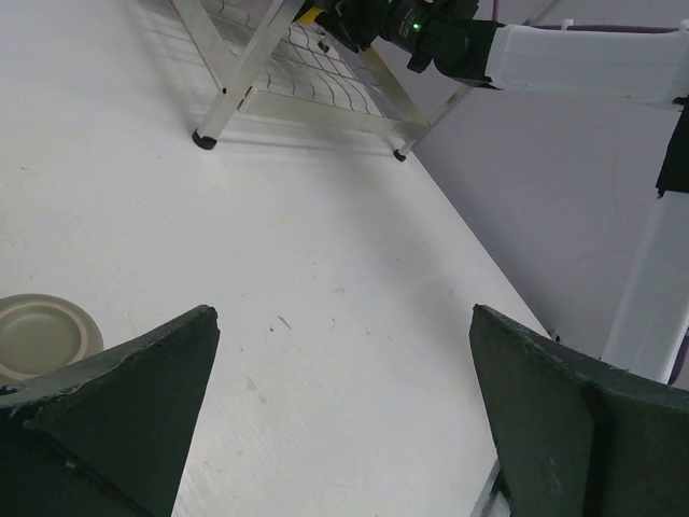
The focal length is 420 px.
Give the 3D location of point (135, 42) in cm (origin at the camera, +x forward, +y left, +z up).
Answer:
(43.9, 22.1, 23.1)

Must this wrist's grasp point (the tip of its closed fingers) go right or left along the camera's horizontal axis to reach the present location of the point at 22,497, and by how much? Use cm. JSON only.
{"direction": "left", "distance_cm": 4.9}

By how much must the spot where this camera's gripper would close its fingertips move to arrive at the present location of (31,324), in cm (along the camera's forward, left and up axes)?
(4.5, 14.6, -1.1)

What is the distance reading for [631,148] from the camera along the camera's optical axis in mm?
625

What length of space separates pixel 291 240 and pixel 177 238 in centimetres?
11.8

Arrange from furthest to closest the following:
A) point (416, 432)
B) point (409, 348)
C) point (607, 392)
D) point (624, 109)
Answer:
point (624, 109)
point (409, 348)
point (416, 432)
point (607, 392)

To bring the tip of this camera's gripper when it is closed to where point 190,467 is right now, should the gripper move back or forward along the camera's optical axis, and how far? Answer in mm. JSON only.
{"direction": "forward", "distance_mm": 102}

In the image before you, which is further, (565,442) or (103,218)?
(103,218)

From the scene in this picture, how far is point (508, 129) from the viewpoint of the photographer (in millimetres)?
715

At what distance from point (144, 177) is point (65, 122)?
0.070 metres

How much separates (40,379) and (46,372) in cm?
13.1

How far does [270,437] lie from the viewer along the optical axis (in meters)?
0.296

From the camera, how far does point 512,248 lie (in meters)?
0.757

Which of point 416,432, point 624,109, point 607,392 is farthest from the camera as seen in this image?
point 624,109

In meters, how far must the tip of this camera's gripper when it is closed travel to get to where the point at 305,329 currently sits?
0.229

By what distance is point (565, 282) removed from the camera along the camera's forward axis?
72.2 cm

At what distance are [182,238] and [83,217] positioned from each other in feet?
0.233

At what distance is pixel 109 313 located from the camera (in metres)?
0.271

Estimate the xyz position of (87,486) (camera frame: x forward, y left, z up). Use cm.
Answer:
(7.5, 4.6, -4.0)

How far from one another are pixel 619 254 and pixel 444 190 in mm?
311

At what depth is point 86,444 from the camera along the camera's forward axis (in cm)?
7.4

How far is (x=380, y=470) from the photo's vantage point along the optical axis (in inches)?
13.38

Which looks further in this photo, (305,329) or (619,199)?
(619,199)

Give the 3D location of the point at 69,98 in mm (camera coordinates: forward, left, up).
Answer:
(345, 228, 136)

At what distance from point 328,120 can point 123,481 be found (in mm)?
461

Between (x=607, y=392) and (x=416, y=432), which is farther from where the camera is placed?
(x=416, y=432)

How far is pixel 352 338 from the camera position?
15.92 inches
